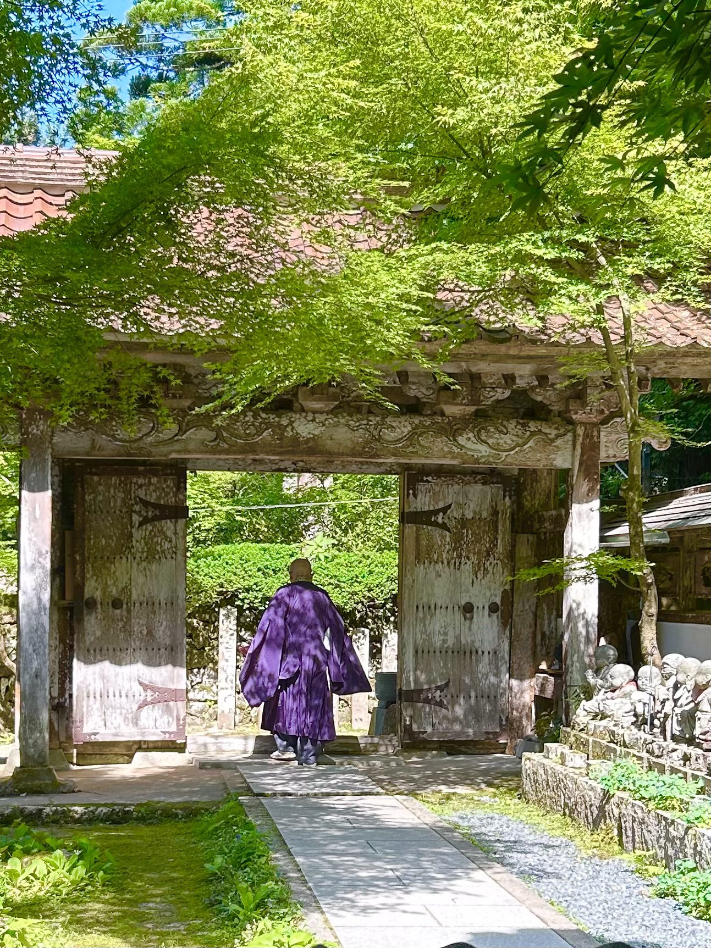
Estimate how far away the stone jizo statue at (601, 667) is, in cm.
822.7
